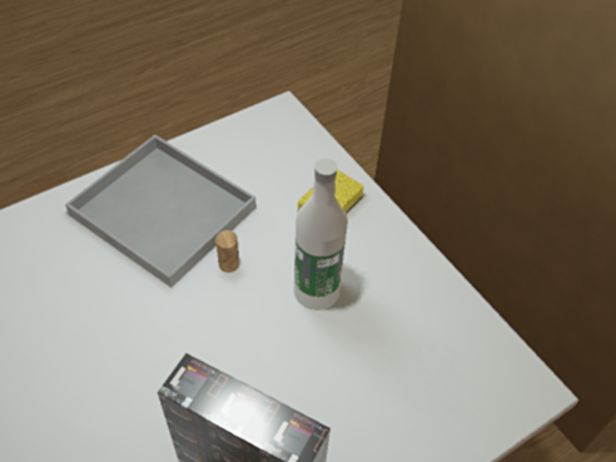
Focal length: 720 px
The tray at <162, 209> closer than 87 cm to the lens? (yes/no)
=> no
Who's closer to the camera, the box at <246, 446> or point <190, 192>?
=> the box at <246, 446>
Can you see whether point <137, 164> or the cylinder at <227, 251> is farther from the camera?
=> point <137, 164>
